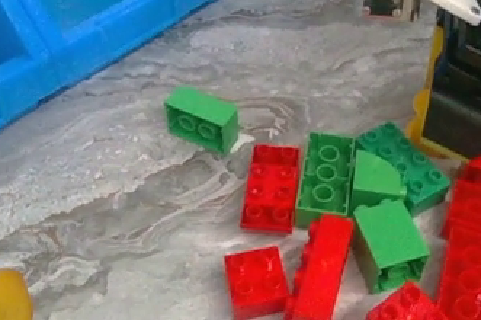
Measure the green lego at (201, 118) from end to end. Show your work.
Real size ~ 5.3 cm
Edge pixels: (166, 105), (237, 133)
Size in the image = sqrt((237 - 166)**2 + (133 - 105)**2) = 76 px
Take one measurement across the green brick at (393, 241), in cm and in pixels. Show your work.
Real size ~ 4.1 cm
Edge pixels: (355, 255), (421, 232)
Size in the image = sqrt((421 - 355)**2 + (255 - 232)**2) = 70 px
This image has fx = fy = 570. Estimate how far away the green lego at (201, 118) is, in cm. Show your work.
Distance from the camera = focal length * real size / size in the image = 570 * 5.3 / 76 = 39.8 cm
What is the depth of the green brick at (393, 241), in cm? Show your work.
Distance from the camera = focal length * real size / size in the image = 570 * 4.1 / 70 = 33.4 cm
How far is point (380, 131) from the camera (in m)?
0.397
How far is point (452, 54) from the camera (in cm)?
33.3
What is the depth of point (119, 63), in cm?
46.4
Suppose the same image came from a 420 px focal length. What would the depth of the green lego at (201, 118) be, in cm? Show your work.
Distance from the camera = focal length * real size / size in the image = 420 * 5.3 / 76 = 29.3 cm
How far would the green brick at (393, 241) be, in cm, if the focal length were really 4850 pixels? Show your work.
Distance from the camera = focal length * real size / size in the image = 4850 * 4.1 / 70 = 284.1 cm
